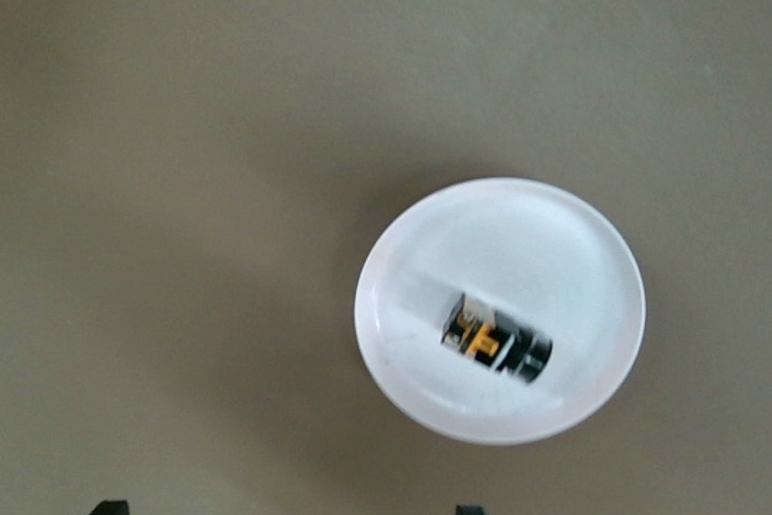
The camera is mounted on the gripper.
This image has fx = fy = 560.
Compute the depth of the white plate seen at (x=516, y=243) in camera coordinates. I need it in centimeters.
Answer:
36
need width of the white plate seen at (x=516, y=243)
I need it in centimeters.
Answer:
18
